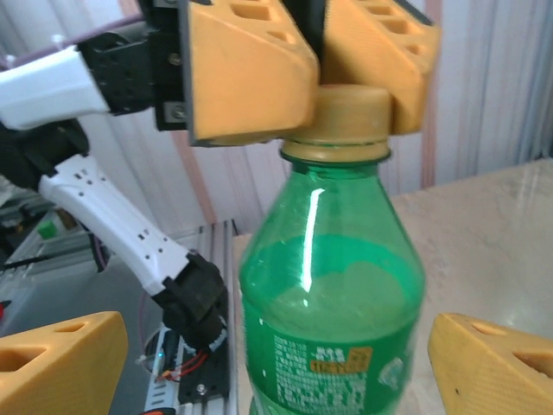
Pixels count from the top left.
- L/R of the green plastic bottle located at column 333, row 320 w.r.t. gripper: Right.
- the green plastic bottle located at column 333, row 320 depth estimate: 9.4 cm.
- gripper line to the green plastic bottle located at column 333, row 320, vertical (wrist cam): Up: 0.2 cm.
